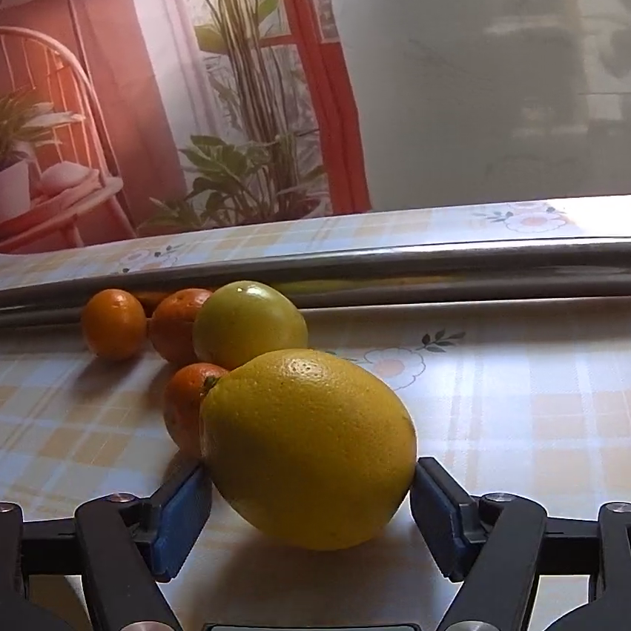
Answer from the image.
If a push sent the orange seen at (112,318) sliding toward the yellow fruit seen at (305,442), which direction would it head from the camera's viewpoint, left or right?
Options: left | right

right

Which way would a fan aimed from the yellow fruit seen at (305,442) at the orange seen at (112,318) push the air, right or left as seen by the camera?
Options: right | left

left

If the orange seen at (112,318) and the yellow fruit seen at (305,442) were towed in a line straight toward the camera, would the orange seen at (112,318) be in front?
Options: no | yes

no

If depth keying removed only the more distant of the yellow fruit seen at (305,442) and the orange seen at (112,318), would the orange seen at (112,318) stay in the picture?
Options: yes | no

no

